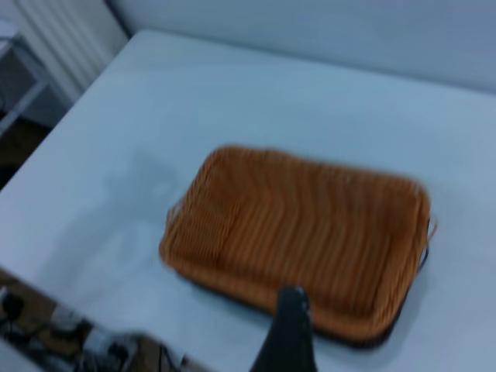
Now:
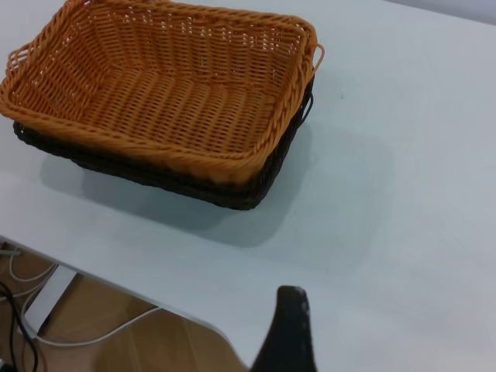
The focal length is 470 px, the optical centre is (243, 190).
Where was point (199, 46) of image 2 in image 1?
[320, 189]
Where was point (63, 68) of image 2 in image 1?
[207, 211]
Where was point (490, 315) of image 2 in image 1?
out of view
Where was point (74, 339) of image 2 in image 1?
out of view
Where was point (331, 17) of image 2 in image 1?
[450, 134]
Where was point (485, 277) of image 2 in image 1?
out of view
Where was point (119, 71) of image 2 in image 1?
[251, 200]
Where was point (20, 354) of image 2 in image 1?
out of view
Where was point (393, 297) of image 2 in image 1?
out of view
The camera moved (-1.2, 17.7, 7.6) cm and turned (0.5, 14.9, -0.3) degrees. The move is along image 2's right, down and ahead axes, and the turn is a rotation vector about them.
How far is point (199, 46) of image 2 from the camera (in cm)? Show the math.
Match in image 1: (320, 189)
Lens distortion: small
Corrected for the turn = (320, 189) rotated by (-0.5, -14.9, 0.3) degrees = (197, 193)
Disparity in y = 193 - 46 = 147 px
Pixels from centre = 193 - 190 = 3 px
Depth = (focal length × move down - pixels from centre × move ahead) / disparity = (470 × 17.7 - 3 × 7.6) / 147 = (8319 - 22.8) / 147 = 8296.2 / 147 = 56.4 cm
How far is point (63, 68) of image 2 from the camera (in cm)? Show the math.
Match in image 1: (207, 211)
Lens distortion: small
Corrected for the turn = (207, 211) rotated by (-0.5, -14.9, 0.3) degrees = (78, 216)
Disparity in y = 216 - 68 = 148 px
Pixels from centre = 216 - 190 = 26 px
Depth = (focal length × move down - pixels from centre × move ahead) / disparity = (470 × 17.7 - 26 × 7.6) / 148 = (8319 - 197.6) / 148 = 8121.4 / 148 = 54.9 cm
